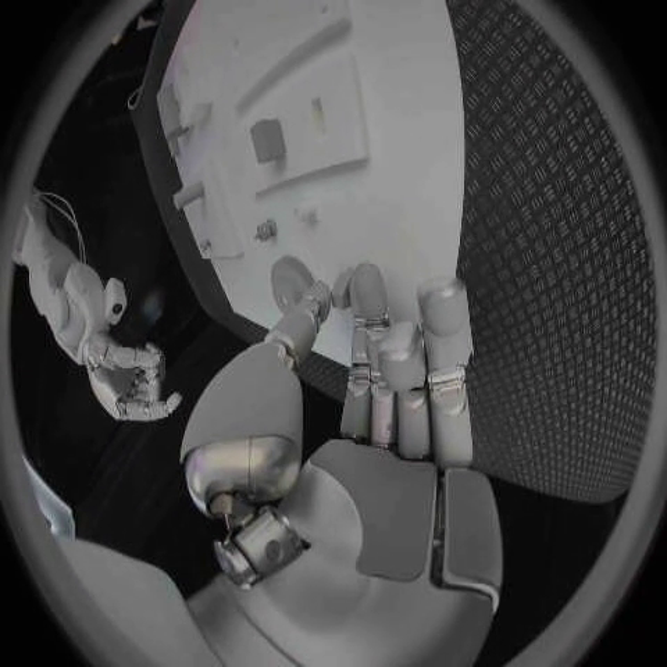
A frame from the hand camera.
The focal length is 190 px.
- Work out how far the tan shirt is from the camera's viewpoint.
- Not in the image.
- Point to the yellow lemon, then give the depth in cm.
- Can't see any yellow lemon.
- Identify the one closer to the camera: pixel [403, 267] or pixel [370, 177].
- Pixel [370, 177].
- For this image, determine the depth of pixel [498, 254].
- 8.0 cm.
- At which pixel can you see the disc, and how far away, in cm?
- [293, 282], 16.7 cm
